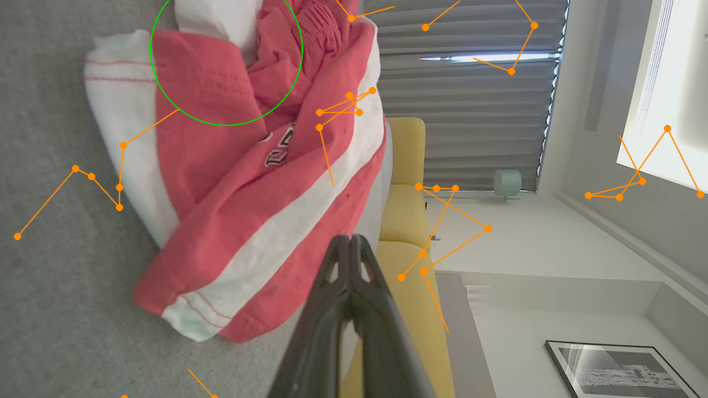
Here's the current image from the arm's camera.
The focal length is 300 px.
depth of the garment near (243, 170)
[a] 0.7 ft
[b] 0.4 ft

[b]

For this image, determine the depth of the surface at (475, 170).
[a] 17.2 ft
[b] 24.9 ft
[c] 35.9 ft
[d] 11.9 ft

[d]

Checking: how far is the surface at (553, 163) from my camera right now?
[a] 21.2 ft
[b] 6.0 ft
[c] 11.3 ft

[c]

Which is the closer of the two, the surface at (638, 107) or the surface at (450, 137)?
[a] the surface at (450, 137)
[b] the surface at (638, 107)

[b]

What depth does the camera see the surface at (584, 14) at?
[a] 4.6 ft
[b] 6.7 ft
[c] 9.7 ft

[c]

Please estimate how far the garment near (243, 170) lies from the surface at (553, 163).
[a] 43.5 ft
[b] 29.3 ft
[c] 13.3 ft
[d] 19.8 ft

[c]

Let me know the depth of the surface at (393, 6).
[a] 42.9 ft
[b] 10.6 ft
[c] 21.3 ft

[b]

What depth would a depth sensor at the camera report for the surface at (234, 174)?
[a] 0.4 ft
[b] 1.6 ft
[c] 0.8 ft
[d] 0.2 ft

[a]

